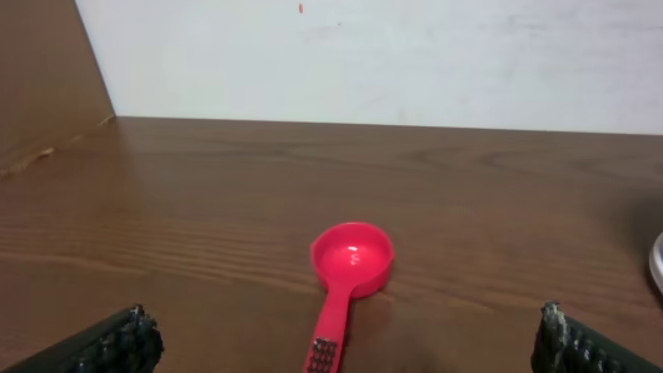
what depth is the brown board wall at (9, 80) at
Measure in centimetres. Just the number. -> 55.3
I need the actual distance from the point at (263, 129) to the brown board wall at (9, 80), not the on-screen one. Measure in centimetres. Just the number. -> 33.4
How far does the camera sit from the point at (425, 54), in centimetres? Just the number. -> 55.5
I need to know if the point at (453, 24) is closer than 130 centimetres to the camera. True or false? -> True.
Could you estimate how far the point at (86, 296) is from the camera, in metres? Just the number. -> 0.342
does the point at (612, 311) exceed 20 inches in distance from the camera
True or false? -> False.
